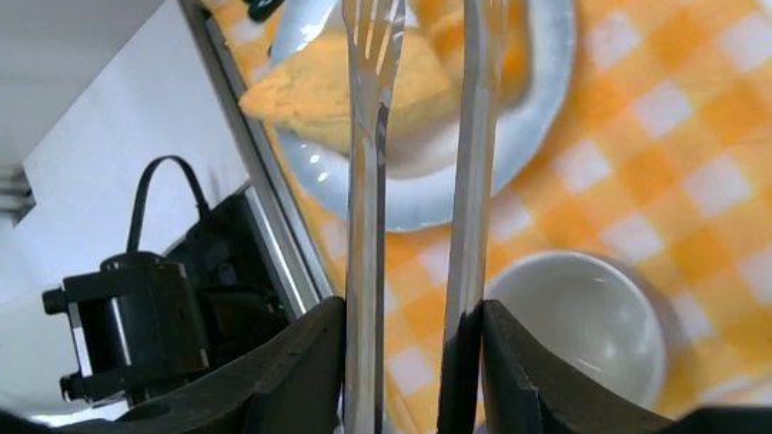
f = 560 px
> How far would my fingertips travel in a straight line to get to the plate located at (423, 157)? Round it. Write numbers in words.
twenty-one centimetres
